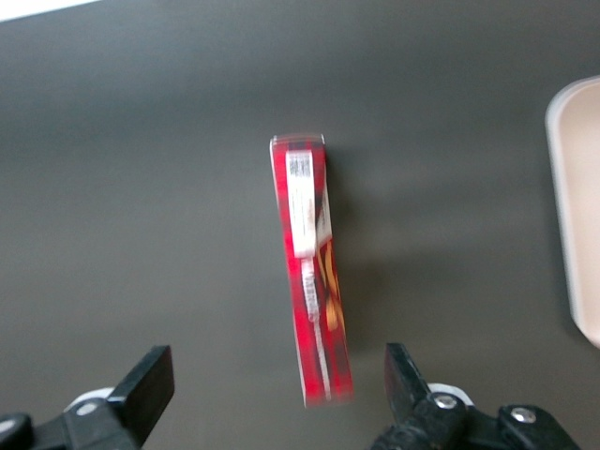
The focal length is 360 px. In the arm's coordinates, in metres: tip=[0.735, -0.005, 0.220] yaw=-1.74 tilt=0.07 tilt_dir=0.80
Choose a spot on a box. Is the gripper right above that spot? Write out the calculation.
Box: pixel (313, 272)
Where the gripper would land: (295, 277)
Error right in the picture ≈ 0.014 m
Error up in the picture ≈ 0.004 m
Picture right, in the arm's axes = (cos(yaw), sin(yaw)) = (cos(-1.74), sin(-1.74)) = (-0.168, -0.986)
Picture up, in the arm's axes = (-sin(yaw), cos(yaw)) = (0.986, -0.168)
Move = error right · picture right + error up · picture up = 0.014 · (-0.168, -0.986) + 0.004 · (0.986, -0.168) = (0.002, -0.014) m
Target = tip + move = (0.735, -0.005) + (0.002, -0.014) = (0.737, -0.019) m
Length of the move = √(0.002² + (-0.014)²) = 0.014 m
Lined up (within 0.02 m)? 0.014 < 0.02, so yes
